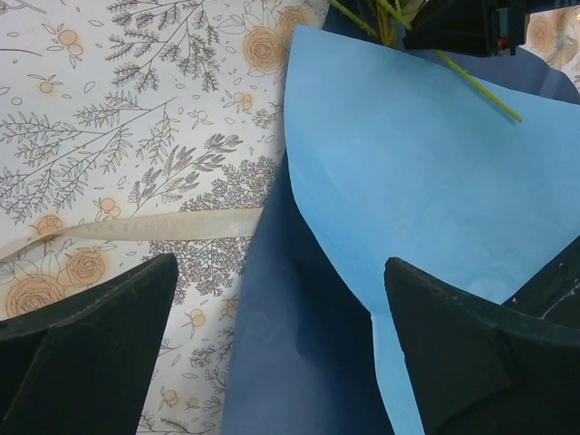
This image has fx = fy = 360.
Depth reading at point (96,413)?
(A) 2 cm (B) 9 cm (C) 5 cm (D) 3 cm
(B) 9 cm
What distance separates point (550,176) from the camera?
(A) 40 cm (B) 26 cm
(A) 40 cm
Find the distance between point (550,176) and point (135,325).
(A) 47 cm (B) 79 cm
(A) 47 cm
Work out how far point (135,325) is from the camera's viewpoint.
(A) 21 cm (B) 6 cm (C) 41 cm (D) 11 cm
(D) 11 cm
